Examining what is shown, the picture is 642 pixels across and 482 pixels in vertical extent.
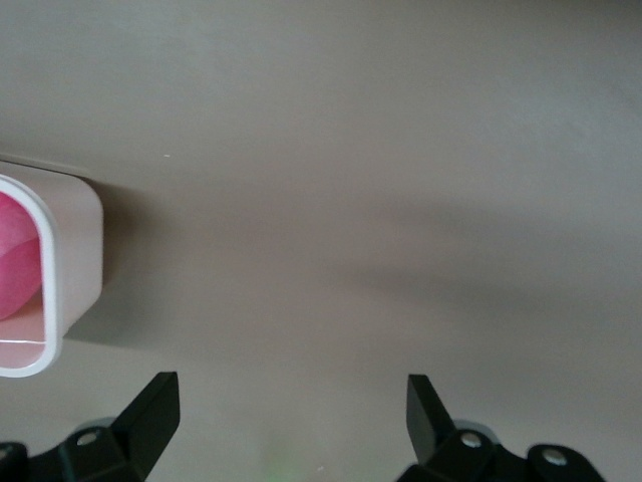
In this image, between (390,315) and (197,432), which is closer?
(390,315)

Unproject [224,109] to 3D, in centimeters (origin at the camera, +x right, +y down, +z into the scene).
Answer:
(-12.4, -16.5, 48.2)

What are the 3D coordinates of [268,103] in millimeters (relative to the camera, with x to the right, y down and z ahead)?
(-68, -171, 478)

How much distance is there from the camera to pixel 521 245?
53.0 cm

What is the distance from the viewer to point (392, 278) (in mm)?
551

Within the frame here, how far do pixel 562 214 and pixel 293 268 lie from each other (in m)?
0.37

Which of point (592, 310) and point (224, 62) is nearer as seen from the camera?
point (224, 62)

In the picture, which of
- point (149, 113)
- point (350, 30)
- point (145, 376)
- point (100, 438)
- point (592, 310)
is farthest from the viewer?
point (145, 376)

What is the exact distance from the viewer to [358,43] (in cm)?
45.3

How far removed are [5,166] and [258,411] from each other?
49.1 cm

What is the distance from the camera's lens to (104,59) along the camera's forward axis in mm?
466

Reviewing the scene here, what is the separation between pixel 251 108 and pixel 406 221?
0.812ft

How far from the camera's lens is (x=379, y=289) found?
557 millimetres

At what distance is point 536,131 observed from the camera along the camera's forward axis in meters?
0.48

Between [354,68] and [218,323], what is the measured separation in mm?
402

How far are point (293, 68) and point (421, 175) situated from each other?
0.679 feet

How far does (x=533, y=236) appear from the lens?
525mm

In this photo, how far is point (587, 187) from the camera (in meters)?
0.50

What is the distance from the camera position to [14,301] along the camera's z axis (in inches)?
19.07

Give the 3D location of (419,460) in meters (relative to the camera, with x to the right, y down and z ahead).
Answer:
(0.036, 0.082, 0.144)

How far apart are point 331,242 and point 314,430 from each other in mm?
332

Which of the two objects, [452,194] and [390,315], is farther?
[390,315]

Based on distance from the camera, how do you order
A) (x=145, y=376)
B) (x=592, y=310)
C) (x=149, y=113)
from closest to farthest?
(x=149, y=113), (x=592, y=310), (x=145, y=376)
